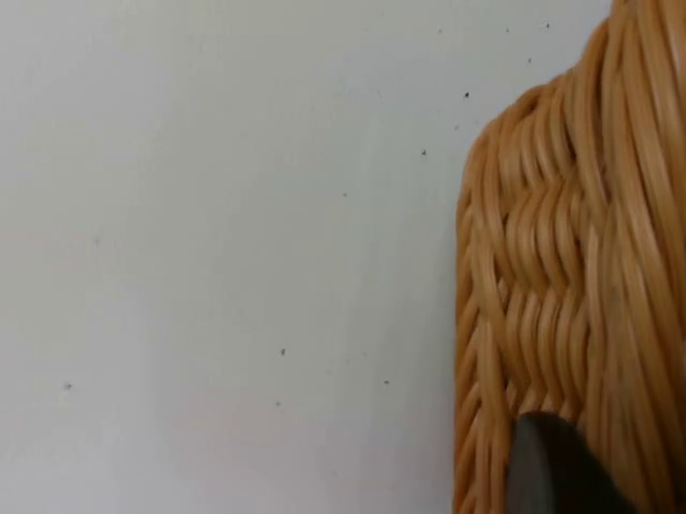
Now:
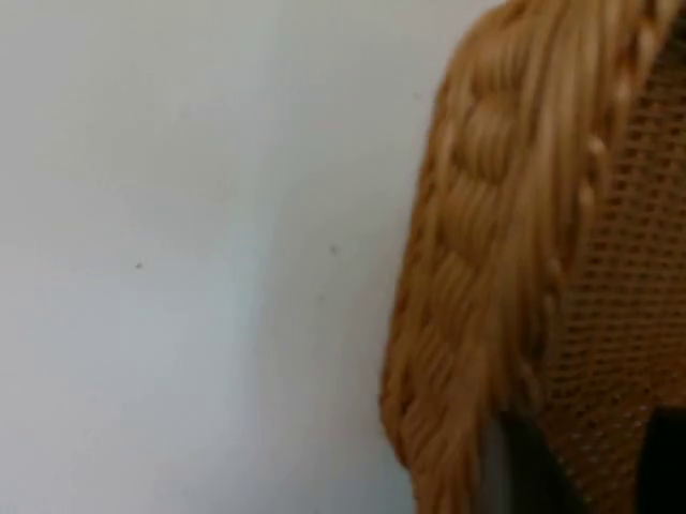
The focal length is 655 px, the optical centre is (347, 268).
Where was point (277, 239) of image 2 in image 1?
[212, 359]
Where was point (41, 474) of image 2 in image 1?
out of view
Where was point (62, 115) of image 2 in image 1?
out of view
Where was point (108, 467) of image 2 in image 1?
out of view
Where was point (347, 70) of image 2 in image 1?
[264, 189]
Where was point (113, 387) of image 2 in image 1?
out of view
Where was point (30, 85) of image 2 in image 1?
out of view
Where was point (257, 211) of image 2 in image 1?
[187, 333]
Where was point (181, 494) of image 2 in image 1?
out of view
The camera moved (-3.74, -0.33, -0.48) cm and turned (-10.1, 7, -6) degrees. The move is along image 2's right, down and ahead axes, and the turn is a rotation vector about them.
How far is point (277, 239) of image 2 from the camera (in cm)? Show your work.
In image 1: (212, 359)
Lens distortion: small
Corrected for the turn = (212, 359) rotated by (10.1, -7, 6) degrees = (124, 225)
Parallax in x = 124 - 277 = -153 px
Pixels from centre = 124 - 347 = -223 px
Depth = (focal length · move right - pixels from centre · move ahead) / parallax = (655 · (-3.74) - (-223) · (-0.48)) / (-153) = (-2449.7 - 107.04) / (-153) = -2556.74 / (-153) = 16.7 cm
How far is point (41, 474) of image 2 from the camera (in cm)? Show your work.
In image 1: out of view, so can't triangulate
Depth by eye ≈ 15.7 cm
